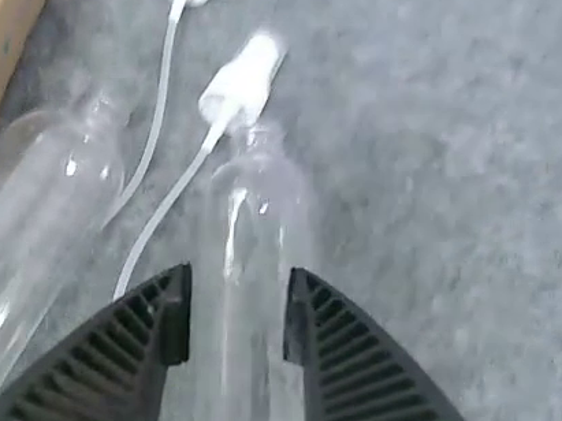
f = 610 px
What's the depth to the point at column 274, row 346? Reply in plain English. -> About 22.5cm.
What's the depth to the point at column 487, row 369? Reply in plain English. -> About 24.7cm.
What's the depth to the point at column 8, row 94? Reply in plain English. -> About 21.7cm.
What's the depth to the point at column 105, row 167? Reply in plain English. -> About 22.0cm.
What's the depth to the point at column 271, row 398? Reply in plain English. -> About 22.1cm.
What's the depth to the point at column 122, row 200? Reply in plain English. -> About 21.9cm.
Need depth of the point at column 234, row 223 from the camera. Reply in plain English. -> Roughly 22.9cm from the viewpoint.
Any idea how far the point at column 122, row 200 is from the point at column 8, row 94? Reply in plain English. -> Close to 5.6cm.
